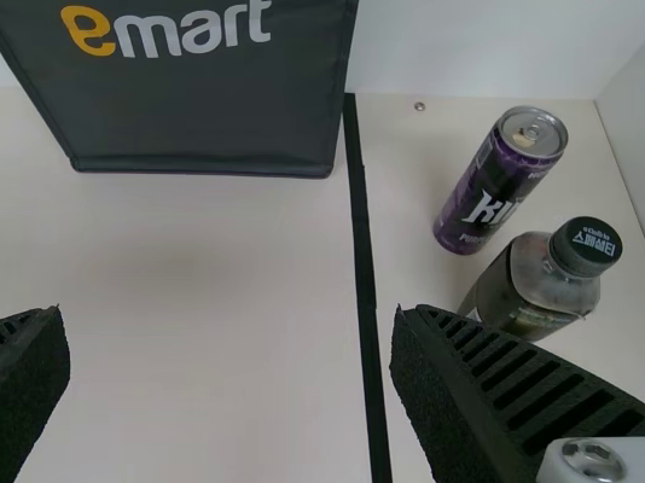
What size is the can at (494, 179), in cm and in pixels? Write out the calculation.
Actual span ≈ 15.7 cm
Endpoints: (440, 245), (550, 113)
Span in the image = √((550 − 440)² + (245 − 113)²) = 172 px
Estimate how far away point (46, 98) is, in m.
0.425
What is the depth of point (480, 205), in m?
0.426
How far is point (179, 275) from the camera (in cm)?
48.3
